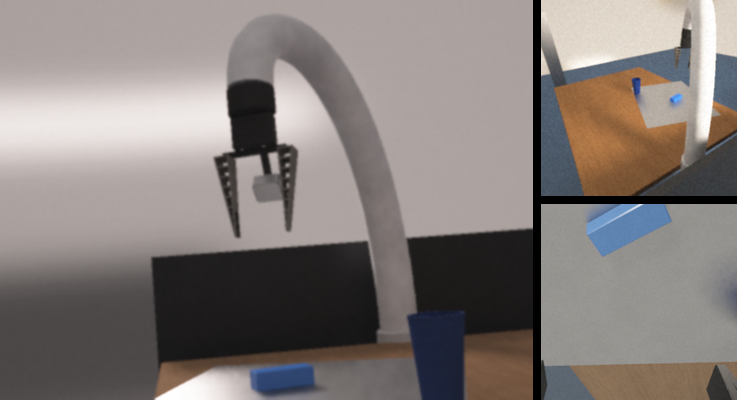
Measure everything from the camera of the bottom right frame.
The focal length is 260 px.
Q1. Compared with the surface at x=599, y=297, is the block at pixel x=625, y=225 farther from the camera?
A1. No

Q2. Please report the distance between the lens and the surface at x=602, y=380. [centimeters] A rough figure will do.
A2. 52 cm

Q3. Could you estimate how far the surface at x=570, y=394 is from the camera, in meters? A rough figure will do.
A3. 2.27 m

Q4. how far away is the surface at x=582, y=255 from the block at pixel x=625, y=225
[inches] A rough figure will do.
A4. 3 in

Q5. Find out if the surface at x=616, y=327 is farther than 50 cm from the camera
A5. No

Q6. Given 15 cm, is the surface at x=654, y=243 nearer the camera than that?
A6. No

